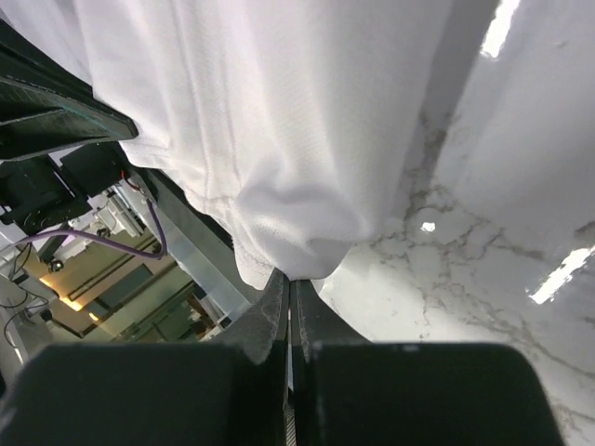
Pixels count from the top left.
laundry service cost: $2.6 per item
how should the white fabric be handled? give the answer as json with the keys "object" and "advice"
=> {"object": "white fabric", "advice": "pinch it gently near an edge and lift slowly so it doesn't bunch up or snag"}
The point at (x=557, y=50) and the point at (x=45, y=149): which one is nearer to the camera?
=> the point at (x=557, y=50)
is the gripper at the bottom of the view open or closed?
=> it looks closed, with its fingers together at the edge of the cloth.
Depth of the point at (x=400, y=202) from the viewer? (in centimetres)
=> around 10.8 centimetres
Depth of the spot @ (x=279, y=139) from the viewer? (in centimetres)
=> around 11.3 centimetres
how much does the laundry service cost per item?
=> it costs $2.6 per item.
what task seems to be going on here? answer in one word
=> folding
